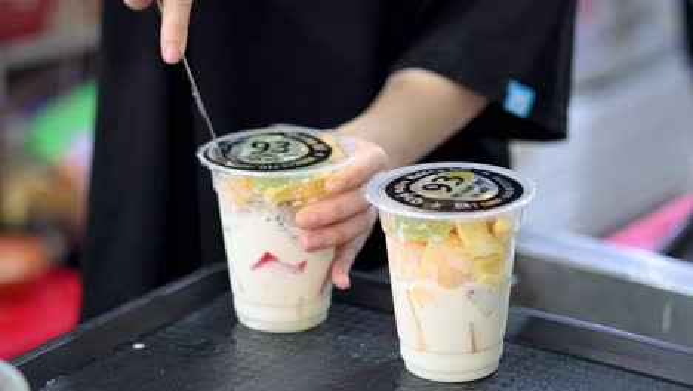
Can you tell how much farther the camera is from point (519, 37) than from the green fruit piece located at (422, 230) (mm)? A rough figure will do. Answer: 310 mm
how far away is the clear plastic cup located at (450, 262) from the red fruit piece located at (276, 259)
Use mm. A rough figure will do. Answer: 145 mm
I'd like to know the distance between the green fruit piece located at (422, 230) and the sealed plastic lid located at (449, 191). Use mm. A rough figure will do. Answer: 30 mm
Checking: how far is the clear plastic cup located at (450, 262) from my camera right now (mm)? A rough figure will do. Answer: 989 mm
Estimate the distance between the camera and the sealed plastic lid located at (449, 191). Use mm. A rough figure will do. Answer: 997 mm
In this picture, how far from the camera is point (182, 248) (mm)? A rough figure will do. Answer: 1420 mm
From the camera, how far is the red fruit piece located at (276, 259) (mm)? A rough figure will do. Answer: 1090 mm
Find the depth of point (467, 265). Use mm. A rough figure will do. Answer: 991 mm
